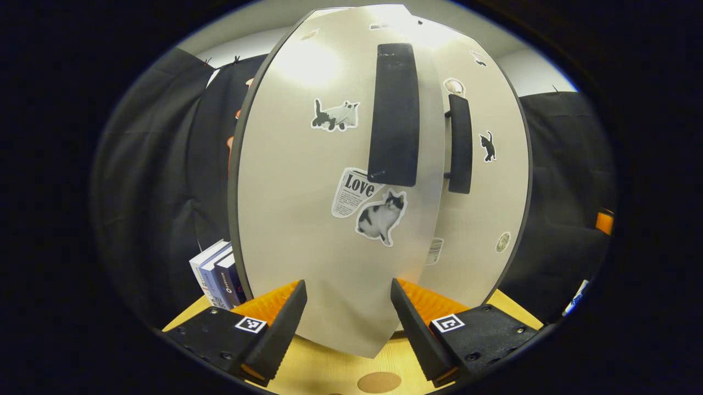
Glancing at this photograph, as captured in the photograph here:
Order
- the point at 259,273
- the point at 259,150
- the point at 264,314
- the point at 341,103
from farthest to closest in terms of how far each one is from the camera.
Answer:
the point at 259,273 > the point at 259,150 > the point at 341,103 > the point at 264,314

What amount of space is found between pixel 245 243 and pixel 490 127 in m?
0.431

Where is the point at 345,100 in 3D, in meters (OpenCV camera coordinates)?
(-0.006, -0.129, 0.168)

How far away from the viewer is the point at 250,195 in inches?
8.13

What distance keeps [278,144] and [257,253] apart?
0.564 feet

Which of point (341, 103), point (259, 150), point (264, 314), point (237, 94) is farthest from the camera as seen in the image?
point (237, 94)

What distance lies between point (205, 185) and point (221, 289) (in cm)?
64.4

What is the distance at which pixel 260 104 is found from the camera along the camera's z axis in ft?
0.613

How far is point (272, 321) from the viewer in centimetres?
7.3

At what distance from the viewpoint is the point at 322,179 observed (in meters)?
0.184

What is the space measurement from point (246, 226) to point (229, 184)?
0.242 ft

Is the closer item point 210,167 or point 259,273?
point 259,273

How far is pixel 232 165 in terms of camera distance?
20.6cm

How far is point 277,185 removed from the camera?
0.197 metres

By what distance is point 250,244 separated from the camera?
21.8cm

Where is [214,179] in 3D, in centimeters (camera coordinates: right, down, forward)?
(-64.7, -11.8, 64.5)

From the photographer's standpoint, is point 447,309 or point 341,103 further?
point 341,103

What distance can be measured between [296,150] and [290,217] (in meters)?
0.089

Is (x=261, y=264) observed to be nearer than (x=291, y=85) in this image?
No

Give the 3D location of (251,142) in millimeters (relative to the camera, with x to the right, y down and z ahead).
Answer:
(-133, -88, 197)

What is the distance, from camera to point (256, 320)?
0.066m

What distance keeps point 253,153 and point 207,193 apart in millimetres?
708

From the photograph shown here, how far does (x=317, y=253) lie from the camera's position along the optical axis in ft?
0.634
